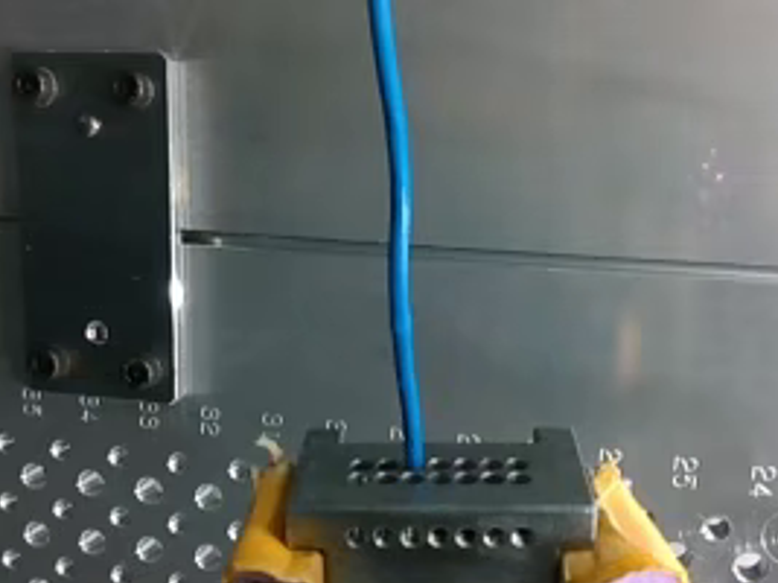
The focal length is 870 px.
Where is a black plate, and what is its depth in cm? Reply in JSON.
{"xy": [100, 225], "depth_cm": 25.6}
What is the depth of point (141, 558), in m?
0.28
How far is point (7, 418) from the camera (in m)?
0.28
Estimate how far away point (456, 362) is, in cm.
24.7
